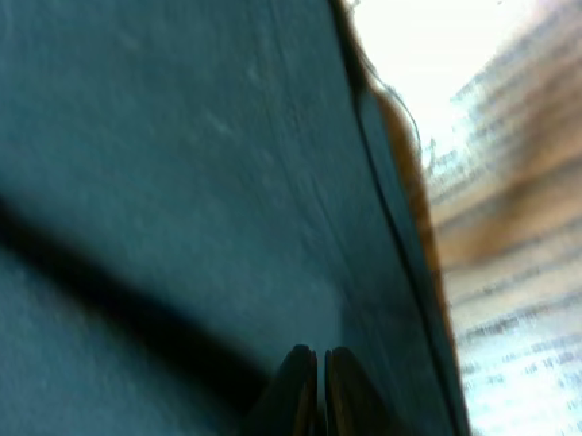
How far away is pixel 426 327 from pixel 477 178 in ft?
0.14

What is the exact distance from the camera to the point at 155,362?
0.537 feet

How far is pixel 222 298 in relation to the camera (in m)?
0.14

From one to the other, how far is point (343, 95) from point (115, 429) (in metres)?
0.16

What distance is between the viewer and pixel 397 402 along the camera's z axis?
125 mm

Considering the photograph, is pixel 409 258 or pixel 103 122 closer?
pixel 409 258

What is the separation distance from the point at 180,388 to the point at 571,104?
15.0cm

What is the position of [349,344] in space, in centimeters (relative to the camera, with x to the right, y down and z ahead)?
(1.7, 3.7, 12.6)

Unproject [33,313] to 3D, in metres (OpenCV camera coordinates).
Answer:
(-0.106, 0.040, 0.188)

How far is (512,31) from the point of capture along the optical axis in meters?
0.09

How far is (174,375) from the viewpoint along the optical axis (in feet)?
0.53

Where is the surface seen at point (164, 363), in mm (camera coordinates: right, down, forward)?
(-46, 53, 162)

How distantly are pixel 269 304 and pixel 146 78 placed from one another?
0.08 m

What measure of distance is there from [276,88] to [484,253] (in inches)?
2.60

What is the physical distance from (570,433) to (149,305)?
0.13 meters

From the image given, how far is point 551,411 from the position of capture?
0.346ft

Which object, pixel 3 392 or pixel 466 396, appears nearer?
pixel 466 396

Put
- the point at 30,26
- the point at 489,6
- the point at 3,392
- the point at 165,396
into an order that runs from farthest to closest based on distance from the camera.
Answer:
the point at 3,392 > the point at 165,396 > the point at 30,26 > the point at 489,6

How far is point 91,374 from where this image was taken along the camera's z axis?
0.596 feet

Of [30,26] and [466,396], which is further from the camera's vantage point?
[30,26]

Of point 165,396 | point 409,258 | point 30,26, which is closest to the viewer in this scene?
point 409,258

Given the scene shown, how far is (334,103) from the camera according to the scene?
10.7cm

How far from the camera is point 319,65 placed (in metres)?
0.11
